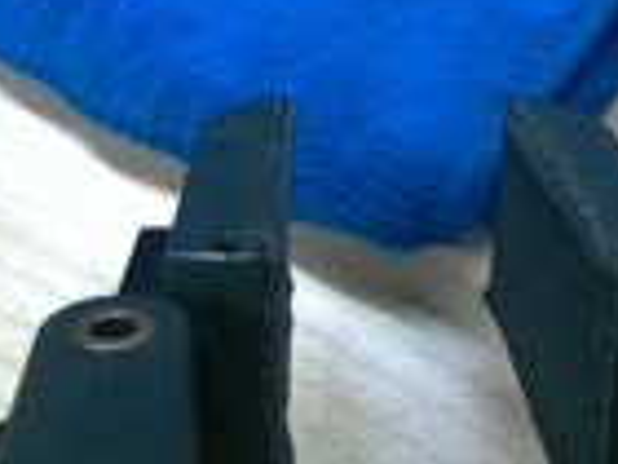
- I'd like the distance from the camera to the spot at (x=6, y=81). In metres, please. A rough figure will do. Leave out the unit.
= 0.16
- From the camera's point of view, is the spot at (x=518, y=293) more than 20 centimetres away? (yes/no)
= No.
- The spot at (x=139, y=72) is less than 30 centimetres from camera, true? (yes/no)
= Yes.
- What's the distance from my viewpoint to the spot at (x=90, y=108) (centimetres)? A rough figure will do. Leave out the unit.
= 15
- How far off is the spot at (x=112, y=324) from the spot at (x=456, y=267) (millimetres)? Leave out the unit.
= 72
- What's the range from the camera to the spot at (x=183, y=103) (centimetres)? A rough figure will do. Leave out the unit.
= 14
